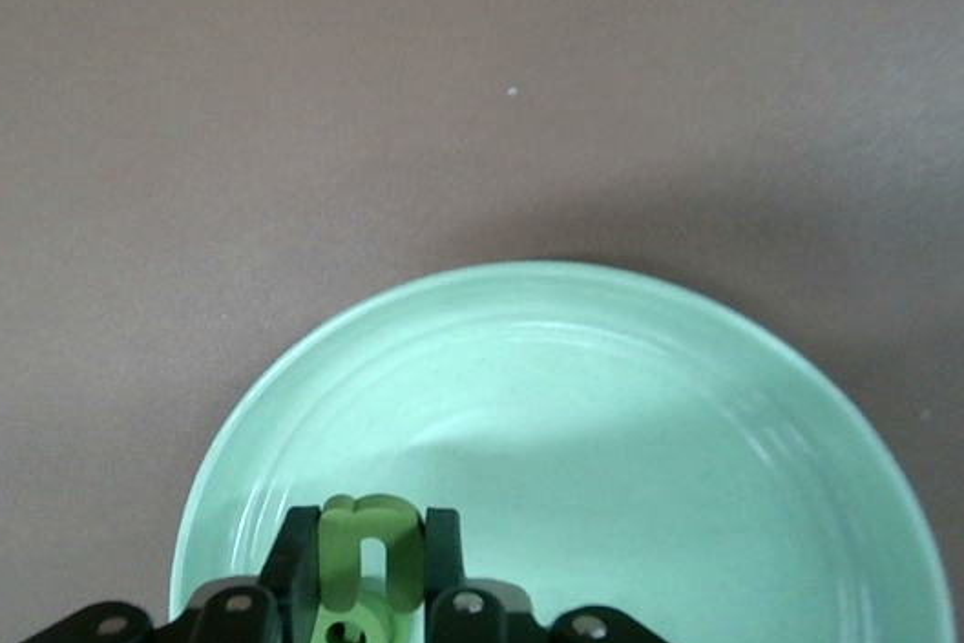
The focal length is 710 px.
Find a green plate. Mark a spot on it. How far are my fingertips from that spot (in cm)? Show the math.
Where the fingertips would meet: pixel (370, 575), depth ≈ 16.4 cm
Green plate: pixel (638, 455), depth ≈ 19.7 cm
Forward = object depth - fingertip depth = 19.7 - 16.4 = 3.3 cm
Right of the fingertips ≈ 7.3 cm
Down from the fingertips ≈ -2.1 cm
Total distance = √(forward² + right² + down²) = √(3.3² + 7.3² + (-2.1)²) = 8.3 cm
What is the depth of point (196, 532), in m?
0.196
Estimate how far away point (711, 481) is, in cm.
19.4
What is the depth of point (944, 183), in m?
0.188
